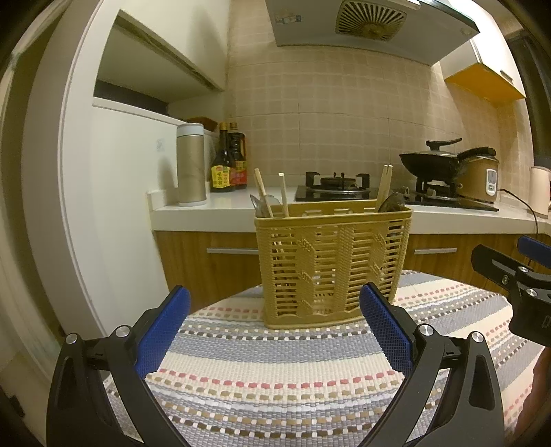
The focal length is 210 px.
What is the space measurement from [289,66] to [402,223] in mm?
998

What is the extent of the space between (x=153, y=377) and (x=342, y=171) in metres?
0.989

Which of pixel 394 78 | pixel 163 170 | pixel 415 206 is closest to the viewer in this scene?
pixel 415 206

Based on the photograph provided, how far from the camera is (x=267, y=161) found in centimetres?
96.1

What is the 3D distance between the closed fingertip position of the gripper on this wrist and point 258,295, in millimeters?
206

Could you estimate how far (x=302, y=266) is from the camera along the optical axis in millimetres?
222

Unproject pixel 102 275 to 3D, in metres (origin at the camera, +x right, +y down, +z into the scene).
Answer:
(-0.327, 0.089, 0.294)

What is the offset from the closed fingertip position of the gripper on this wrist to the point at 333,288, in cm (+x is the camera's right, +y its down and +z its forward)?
(6.6, 3.4, 10.0)

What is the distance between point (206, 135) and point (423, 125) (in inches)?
41.24

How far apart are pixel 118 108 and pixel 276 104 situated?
75.0 centimetres

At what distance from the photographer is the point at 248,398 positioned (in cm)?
15.1

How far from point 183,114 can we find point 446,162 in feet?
3.894

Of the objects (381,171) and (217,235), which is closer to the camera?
(217,235)

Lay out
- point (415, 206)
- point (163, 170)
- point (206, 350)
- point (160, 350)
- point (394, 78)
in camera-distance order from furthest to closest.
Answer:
point (394, 78), point (163, 170), point (415, 206), point (206, 350), point (160, 350)

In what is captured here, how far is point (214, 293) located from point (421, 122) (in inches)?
46.76

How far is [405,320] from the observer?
0.221 ft

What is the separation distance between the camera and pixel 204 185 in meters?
0.495

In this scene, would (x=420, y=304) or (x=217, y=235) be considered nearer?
(x=420, y=304)

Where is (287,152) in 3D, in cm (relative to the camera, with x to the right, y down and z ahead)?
(5.4, -35.1, 94.0)

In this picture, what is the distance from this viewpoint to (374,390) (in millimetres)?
143

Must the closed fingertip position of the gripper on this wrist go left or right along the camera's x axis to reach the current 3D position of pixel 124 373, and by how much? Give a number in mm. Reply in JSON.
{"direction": "left", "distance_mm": 47}

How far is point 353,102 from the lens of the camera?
0.835 meters

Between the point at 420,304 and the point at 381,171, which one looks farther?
the point at 381,171

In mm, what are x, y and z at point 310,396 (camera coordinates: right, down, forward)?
(32, 157, 150)

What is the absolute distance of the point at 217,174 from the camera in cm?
74.2

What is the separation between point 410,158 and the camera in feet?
2.101

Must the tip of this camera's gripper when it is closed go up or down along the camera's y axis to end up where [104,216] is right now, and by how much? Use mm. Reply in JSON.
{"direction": "up", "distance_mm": 56}
